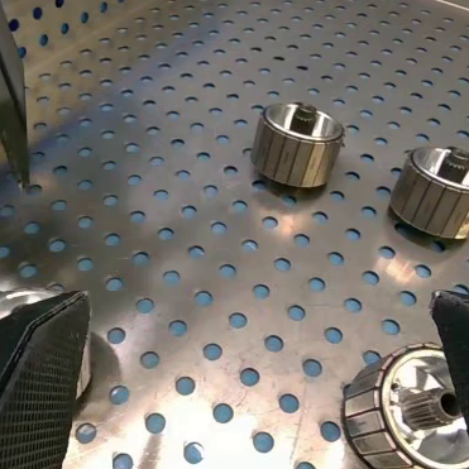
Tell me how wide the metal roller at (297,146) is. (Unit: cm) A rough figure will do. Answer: 3
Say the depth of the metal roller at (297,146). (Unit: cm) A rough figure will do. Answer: 20
